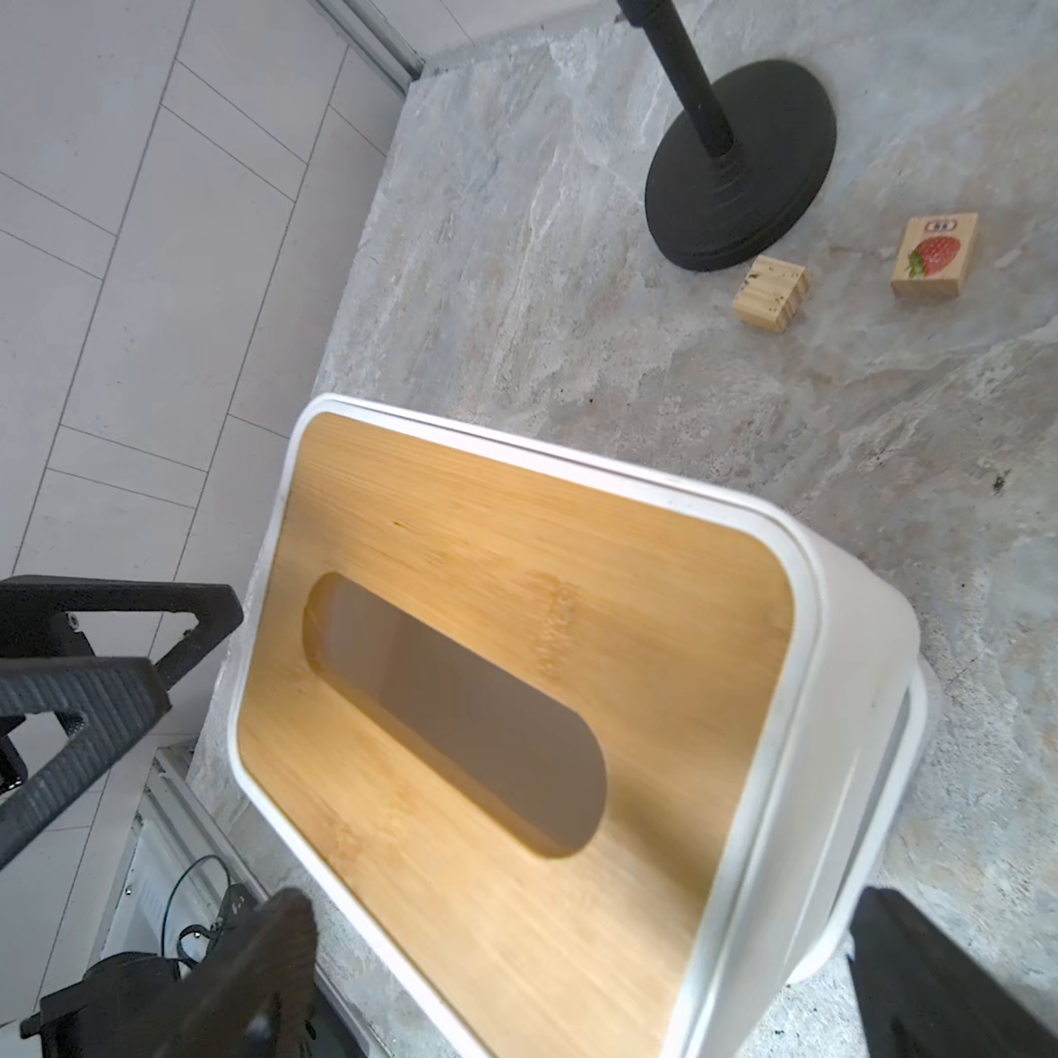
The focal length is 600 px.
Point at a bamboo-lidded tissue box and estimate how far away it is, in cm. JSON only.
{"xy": [577, 726], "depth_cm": 13.3}
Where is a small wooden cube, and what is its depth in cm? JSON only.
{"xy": [936, 248], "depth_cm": 28.7}
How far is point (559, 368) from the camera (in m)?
0.431
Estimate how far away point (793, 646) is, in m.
0.100
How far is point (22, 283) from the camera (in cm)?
49.3
